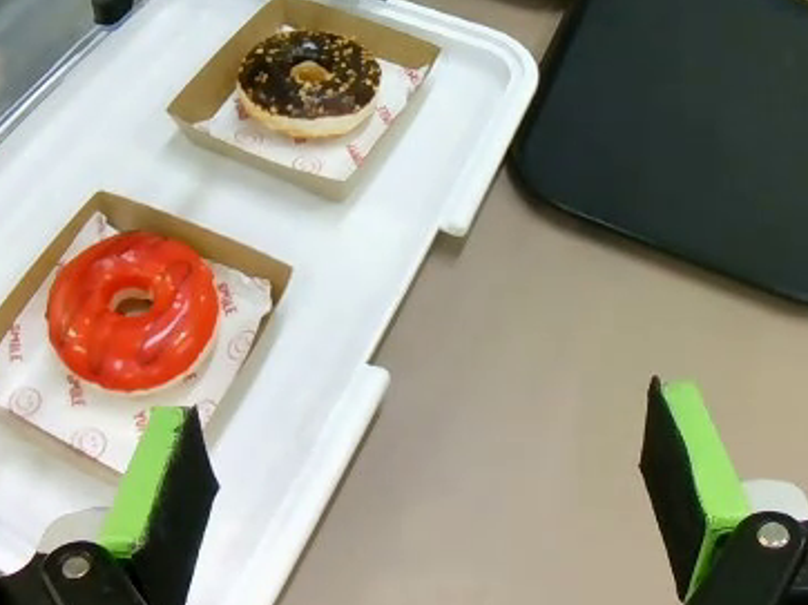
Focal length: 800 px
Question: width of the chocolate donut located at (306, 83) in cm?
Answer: approximately 9.2 cm

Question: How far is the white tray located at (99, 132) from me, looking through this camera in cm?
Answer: approximately 52.4 cm

